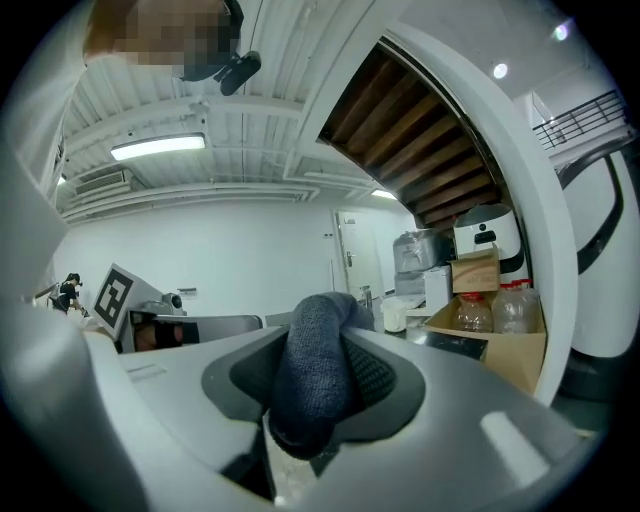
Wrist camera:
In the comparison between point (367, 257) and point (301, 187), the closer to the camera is point (301, 187).
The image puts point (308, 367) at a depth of 6 cm.
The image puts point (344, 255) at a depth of 307 cm.
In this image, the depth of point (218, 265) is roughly 218 cm.
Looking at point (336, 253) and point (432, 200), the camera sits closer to point (432, 200).
